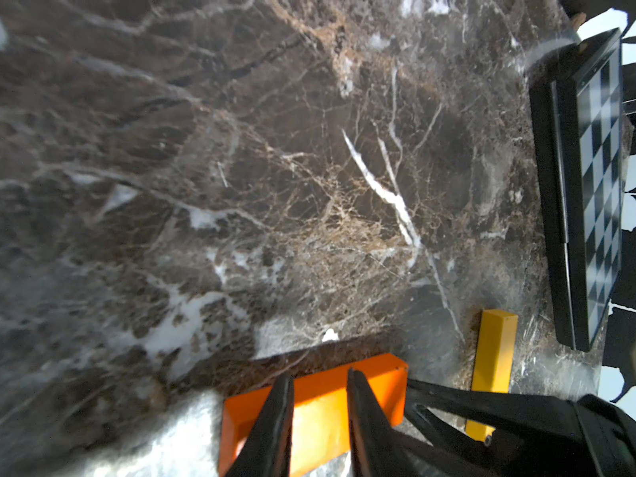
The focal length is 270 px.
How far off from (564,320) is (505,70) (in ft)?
0.888

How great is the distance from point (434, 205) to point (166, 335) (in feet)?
0.487

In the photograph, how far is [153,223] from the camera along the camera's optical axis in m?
0.081

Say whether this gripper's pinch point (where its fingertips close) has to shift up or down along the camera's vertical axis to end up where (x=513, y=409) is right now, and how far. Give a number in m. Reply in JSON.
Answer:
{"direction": "down", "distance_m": 0.026}

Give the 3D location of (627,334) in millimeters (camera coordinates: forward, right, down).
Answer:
(519, 592, 171)

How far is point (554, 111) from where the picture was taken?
214 mm

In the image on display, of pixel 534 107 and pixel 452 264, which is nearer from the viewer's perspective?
pixel 452 264

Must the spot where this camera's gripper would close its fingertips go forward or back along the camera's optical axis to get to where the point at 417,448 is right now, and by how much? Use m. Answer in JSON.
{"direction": "forward", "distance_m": 0.021}

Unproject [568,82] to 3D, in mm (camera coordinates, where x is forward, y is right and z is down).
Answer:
(200, 189, -110)

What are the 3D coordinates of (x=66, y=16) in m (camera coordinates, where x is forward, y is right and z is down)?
(0.066, -0.064, -0.052)

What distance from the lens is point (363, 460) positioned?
6.7 centimetres

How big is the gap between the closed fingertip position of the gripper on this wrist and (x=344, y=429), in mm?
31

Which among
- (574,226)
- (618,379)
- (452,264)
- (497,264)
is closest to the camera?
(452,264)

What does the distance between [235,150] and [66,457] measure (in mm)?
97

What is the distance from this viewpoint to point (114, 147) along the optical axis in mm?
74

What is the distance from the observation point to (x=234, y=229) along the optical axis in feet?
0.313

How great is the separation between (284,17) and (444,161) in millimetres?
116

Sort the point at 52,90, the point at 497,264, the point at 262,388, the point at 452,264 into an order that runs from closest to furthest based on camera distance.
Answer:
1. the point at 52,90
2. the point at 262,388
3. the point at 452,264
4. the point at 497,264

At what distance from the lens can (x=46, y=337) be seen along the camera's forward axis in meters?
0.070

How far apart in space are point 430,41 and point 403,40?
0.023 meters

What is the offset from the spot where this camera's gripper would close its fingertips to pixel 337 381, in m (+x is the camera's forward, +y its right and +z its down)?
(0.018, 0.009, 0.008)

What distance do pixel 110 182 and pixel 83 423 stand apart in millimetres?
65

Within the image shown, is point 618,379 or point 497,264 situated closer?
point 497,264

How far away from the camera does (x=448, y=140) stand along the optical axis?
0.535 ft

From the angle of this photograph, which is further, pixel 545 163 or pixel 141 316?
pixel 545 163

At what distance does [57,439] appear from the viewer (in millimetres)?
74

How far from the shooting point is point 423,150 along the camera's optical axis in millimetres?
150
